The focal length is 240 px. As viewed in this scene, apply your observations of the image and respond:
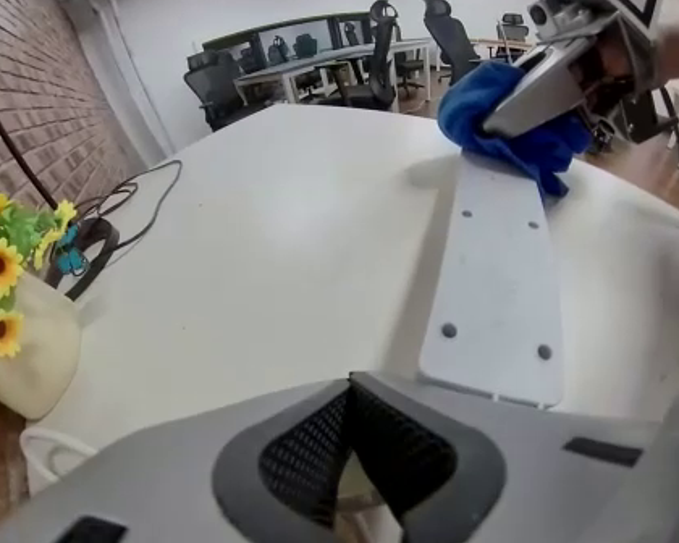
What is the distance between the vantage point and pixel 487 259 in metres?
0.117

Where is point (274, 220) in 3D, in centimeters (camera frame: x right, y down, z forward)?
(-5.8, -4.5, 21.1)

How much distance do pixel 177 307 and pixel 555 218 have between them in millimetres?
298

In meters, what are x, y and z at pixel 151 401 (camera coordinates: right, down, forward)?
(-0.116, 0.081, 0.121)

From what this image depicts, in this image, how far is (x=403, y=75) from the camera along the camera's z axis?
2713 mm

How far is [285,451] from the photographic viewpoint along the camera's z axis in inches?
2.49

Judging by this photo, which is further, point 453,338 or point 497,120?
point 497,120

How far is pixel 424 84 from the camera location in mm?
2792

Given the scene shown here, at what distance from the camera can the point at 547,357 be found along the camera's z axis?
89 mm

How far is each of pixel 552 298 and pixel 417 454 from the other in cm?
10.3

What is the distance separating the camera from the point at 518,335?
3.84 inches

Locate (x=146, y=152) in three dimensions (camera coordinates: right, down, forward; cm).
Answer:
(-251.0, -149.2, 248.2)

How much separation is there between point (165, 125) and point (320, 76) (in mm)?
2141

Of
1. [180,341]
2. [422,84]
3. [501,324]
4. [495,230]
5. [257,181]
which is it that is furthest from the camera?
[422,84]

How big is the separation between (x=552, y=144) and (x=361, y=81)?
2.457 metres

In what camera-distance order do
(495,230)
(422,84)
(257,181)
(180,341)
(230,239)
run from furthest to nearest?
1. (422,84)
2. (257,181)
3. (230,239)
4. (180,341)
5. (495,230)

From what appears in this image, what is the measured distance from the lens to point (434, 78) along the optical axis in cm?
308.7

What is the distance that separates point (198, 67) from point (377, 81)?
187.8 cm

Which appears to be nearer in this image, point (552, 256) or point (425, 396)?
point (425, 396)

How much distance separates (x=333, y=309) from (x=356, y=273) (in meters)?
0.028

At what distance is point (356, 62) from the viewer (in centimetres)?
183.4

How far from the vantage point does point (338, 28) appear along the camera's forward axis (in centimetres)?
280.1

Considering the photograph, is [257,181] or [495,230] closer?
[495,230]
